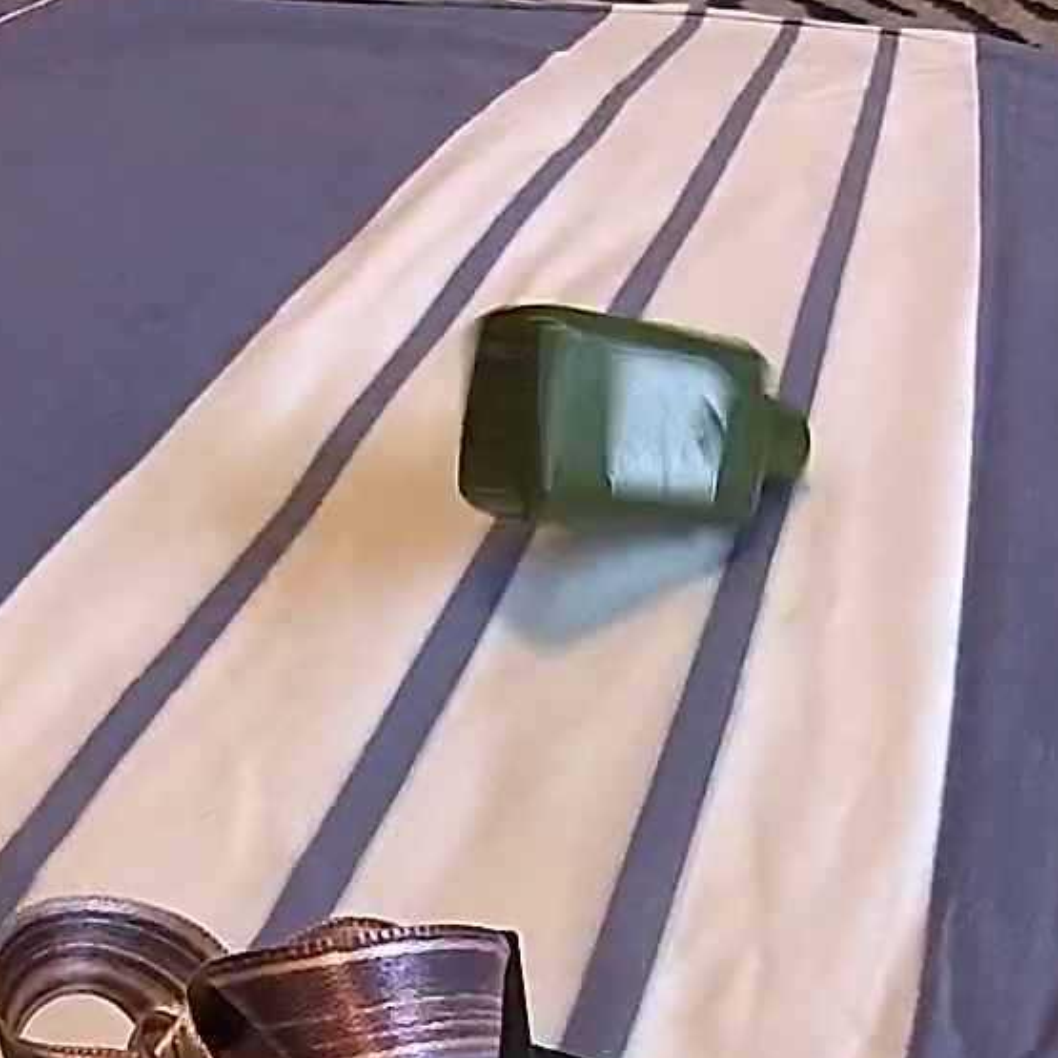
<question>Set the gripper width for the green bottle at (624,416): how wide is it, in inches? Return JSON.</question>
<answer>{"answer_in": 1.6}</answer>
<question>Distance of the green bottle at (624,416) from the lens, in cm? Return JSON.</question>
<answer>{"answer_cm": 21.8}</answer>
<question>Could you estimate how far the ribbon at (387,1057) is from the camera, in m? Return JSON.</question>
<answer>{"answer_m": 0.084}</answer>
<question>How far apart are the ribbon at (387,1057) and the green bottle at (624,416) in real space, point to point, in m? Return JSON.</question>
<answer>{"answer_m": 0.160}</answer>
